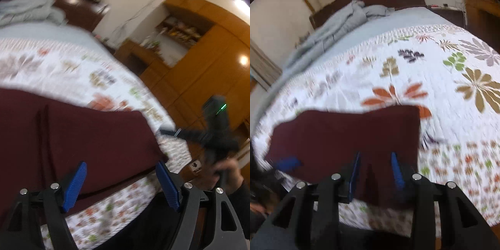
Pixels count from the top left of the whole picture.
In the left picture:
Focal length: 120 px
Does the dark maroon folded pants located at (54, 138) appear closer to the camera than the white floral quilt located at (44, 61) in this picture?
yep
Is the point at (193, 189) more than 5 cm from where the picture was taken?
yep
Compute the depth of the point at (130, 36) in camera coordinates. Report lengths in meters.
1.951 m
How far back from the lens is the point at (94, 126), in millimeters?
219 mm
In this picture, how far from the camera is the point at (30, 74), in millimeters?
208 mm
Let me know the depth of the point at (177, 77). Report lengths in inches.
57.0 in
